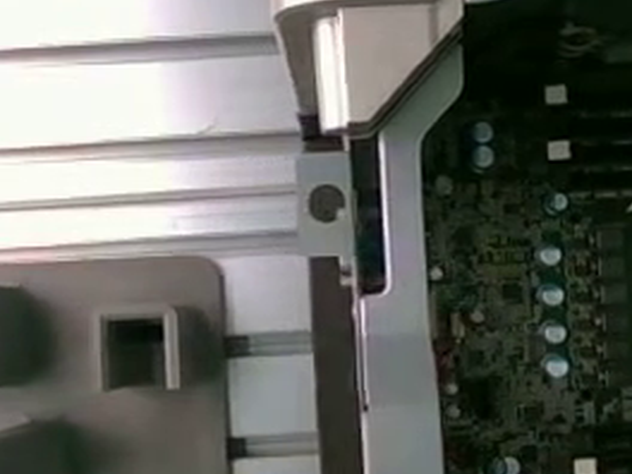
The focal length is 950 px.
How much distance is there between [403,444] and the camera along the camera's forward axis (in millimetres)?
201

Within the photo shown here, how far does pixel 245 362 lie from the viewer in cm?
37.4

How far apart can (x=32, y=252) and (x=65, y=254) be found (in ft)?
0.044

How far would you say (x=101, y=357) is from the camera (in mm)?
332

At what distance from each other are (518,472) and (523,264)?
7.8 cm

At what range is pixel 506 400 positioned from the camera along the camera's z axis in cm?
34.9

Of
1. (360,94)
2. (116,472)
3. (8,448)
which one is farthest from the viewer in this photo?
(116,472)

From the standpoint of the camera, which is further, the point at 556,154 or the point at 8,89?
the point at 8,89

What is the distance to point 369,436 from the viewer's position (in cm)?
20.2

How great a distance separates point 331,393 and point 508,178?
10.5cm

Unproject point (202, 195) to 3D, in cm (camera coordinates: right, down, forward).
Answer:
(-4.5, -1.6, 38.0)

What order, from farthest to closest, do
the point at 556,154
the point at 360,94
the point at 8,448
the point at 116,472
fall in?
the point at 116,472, the point at 556,154, the point at 8,448, the point at 360,94

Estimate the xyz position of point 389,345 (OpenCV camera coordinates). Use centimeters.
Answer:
(1.7, 2.5, 21.5)

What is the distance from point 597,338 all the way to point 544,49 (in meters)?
0.108

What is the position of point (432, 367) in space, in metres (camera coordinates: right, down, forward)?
(0.026, 0.029, 0.209)

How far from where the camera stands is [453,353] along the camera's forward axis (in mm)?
351

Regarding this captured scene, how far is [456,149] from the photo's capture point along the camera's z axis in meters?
0.358

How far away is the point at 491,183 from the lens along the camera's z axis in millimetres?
356

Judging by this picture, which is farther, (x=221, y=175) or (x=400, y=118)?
(x=221, y=175)

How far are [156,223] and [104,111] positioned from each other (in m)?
0.049

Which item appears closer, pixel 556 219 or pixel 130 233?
pixel 556 219

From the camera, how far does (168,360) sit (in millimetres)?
332

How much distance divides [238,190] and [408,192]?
0.167 meters
